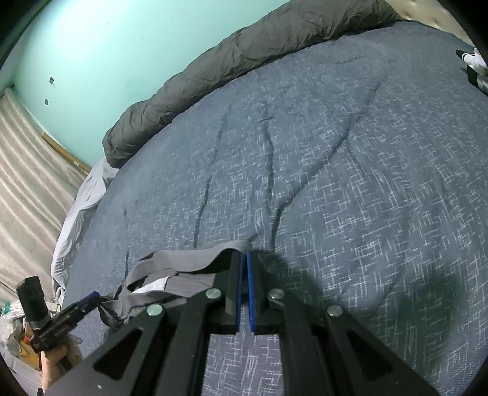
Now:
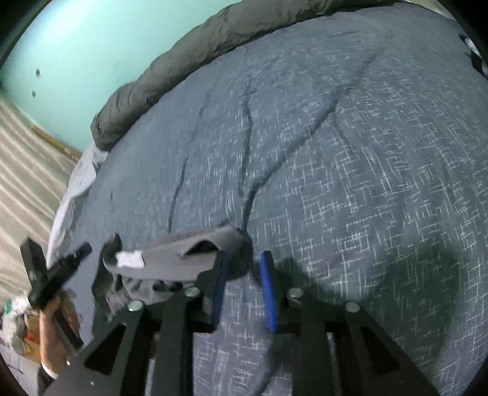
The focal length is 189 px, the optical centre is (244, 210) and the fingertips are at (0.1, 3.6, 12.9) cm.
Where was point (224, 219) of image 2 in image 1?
[253, 234]
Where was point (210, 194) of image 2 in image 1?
[237, 211]
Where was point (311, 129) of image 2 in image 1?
[328, 154]
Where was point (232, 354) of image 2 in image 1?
[261, 357]
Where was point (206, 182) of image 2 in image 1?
[232, 201]
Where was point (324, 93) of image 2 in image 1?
[338, 122]
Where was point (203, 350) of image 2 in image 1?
[230, 356]
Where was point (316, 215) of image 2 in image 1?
[336, 229]
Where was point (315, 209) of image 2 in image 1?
[335, 224]
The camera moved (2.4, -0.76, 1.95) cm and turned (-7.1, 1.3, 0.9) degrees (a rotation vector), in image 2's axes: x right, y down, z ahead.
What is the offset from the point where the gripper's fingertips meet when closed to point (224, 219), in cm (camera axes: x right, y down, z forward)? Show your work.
Same point in image 1: (253, 234)
Lens distortion: small
With the camera's turn undone = (253, 234) rotated by (7.1, -1.3, -0.9) degrees = (249, 210)
Disparity in x = 249 − 224 = 25 px
Pixels from centre = 249 − 244 = 5 px
Depth = (focal length × move right − pixels from centre × move ahead) ÷ disparity = (189 × 2.4 − 5 × 1.95) ÷ 25 = (453.6 − 9.75) ÷ 25 = 443.85 ÷ 25 = 17.8 cm
Right of the camera = (x − centre x) × depth ÷ focal length = (224 − 244) × 17.8 ÷ 189 = -1.9 cm
Down from the camera = (y − centre y) × depth ÷ focal length = (219 − 210) × 17.8 ÷ 189 = 0.8 cm
From the fingertips = (right, down, depth) − fingertips = (-1.9, 0.8, 17.8) − (0.1, 3.6, 12.9) = (-2.0, -2.8, 4.9) cm
Between the fingers? no
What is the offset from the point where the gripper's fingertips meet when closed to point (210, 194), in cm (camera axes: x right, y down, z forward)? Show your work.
Same point in image 1: (237, 211)
Lens distortion: small
With the camera's turn undone = (237, 211) rotated by (7.1, -1.3, -0.9) degrees = (232, 188)
Disparity in x = 232 − 210 = 22 px
Pixels from centre = 232 − 244 = -12 px
Depth = (focal length × move right − pixels from centre × move ahead) ÷ disparity = (189 × 2.4 − (-12) × 1.95) ÷ 22 = (453.6 − (-23.4)) ÷ 22 = 477 ÷ 22 = 21.7 cm
Right of the camera = (x − centre x) × depth ÷ focal length = (210 − 244) × 21.7 ÷ 189 = -3.9 cm
Down from the camera = (y − centre y) × depth ÷ focal length = (194 − 210) × 21.7 ÷ 189 = -1.8 cm
From the fingertips = (right, down, depth) − fingertips = (-3.9, -1.8, 21.7) − (0.1, 3.6, 12.9) = (-4.0, -5.4, 8.8) cm
Between the fingers? no
